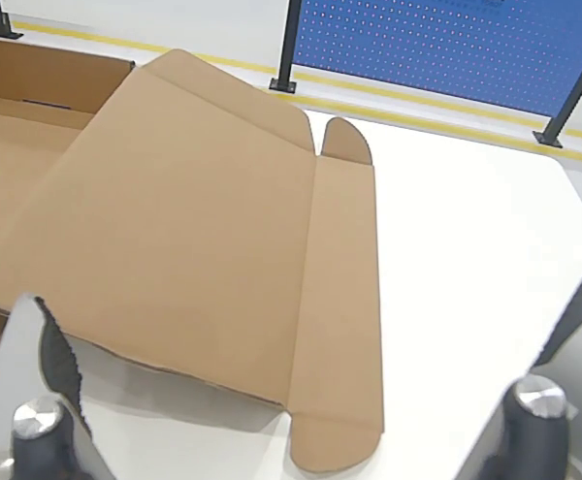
**Question:** Can you tell how far point x=391, y=60 is from the camera in inches? No need to be exact. Tell me briefly.
**Answer:** About 95 inches from the camera.

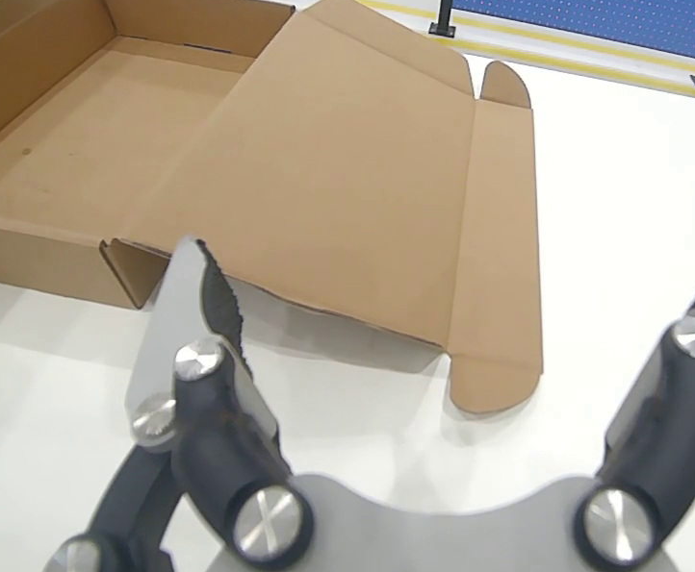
**Question:** Can you tell how far point x=415, y=87 is from the camera in inches? No need to be exact. Tell me briefly.
**Answer:** About 17 inches from the camera.

